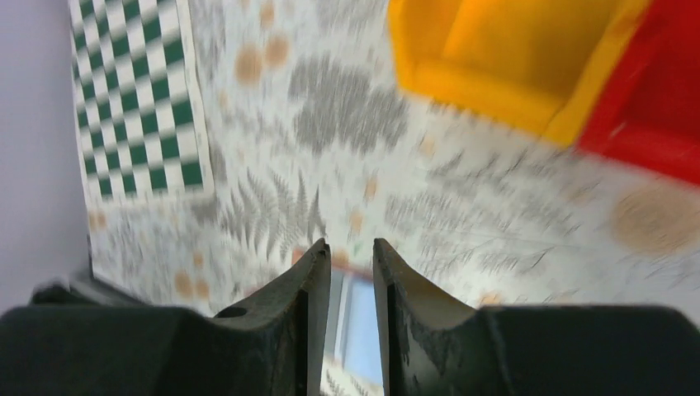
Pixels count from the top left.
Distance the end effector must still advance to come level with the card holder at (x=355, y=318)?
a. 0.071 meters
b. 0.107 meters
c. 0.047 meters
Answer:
c
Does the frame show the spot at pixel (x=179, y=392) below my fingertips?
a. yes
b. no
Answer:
a
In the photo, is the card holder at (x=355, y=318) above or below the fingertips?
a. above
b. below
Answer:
b
